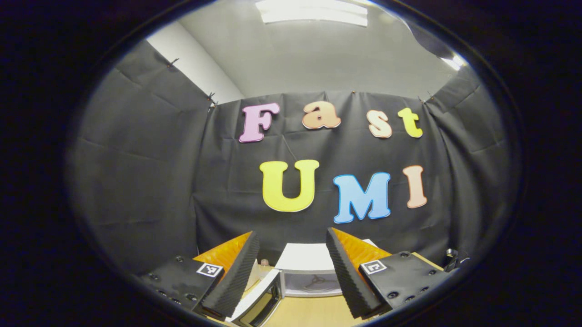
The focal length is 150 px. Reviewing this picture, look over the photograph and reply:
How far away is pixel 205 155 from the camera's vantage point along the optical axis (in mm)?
926

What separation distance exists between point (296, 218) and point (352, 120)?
788 mm

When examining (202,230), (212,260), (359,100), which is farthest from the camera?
(359,100)

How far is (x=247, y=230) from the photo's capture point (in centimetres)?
73.6

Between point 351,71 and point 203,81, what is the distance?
215.3 cm

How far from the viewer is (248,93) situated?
2.434 meters

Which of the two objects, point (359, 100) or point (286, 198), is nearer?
point (286, 198)

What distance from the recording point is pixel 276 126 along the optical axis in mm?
947

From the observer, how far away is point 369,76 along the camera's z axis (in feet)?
5.280

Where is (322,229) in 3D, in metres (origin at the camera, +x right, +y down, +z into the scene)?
(0.168, 0.389, 0.708)

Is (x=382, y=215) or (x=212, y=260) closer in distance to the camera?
(x=212, y=260)

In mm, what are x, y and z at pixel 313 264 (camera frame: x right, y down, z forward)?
(82, 408, 413)

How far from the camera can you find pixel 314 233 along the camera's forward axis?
704 mm

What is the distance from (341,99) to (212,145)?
103.5cm

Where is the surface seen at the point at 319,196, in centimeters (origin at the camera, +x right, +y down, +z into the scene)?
(15.5, 19.0, 76.9)

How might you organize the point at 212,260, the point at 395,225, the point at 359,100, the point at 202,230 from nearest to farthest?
the point at 212,260 → the point at 395,225 → the point at 202,230 → the point at 359,100

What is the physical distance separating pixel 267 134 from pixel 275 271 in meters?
0.873

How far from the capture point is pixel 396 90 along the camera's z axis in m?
1.701

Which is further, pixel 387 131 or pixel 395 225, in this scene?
pixel 387 131

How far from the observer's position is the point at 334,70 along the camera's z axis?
168.9 cm

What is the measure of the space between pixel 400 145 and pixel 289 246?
978 millimetres

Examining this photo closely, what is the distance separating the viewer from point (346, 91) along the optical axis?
96.1cm

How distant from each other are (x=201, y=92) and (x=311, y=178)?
1.226m
